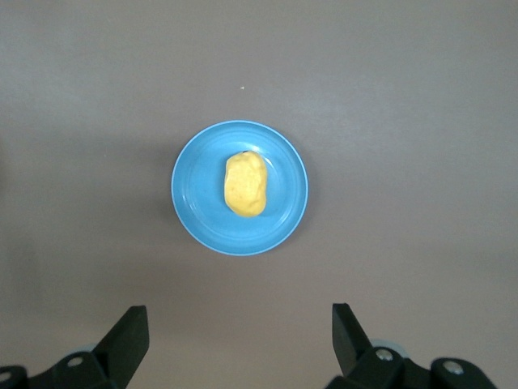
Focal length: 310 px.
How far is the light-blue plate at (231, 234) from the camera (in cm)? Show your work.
True span ≈ 19.7 cm
Opposite edges: (171, 187), (307, 187)
Span in the image = 307 - 171 = 136 px
Distance = focal length * true span / span in the image = 310 * 19.7 / 136 = 44.9 cm
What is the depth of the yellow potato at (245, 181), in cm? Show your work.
True span ≈ 8.7 cm
Opposite edges: (245, 151), (245, 215)
Span in the image = 215 - 151 = 64 px
Distance = focal length * true span / span in the image = 310 * 8.7 / 64 = 42.1 cm
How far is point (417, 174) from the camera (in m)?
0.458
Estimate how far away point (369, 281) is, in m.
0.490
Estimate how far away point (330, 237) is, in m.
0.480
